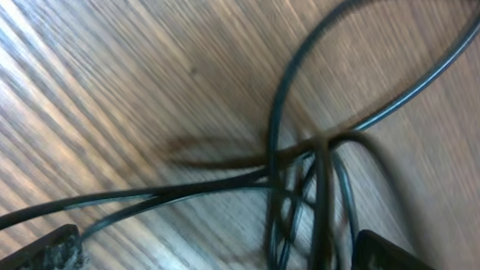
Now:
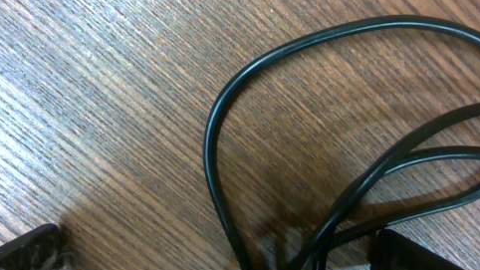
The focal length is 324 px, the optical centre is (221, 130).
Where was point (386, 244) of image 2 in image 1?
on the gripper
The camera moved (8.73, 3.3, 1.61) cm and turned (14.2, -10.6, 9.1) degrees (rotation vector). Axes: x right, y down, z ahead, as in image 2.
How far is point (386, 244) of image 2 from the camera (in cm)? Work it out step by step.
Same point in image 1: it moves with the camera, so can't triangulate
Estimated depth: about 8.9 cm
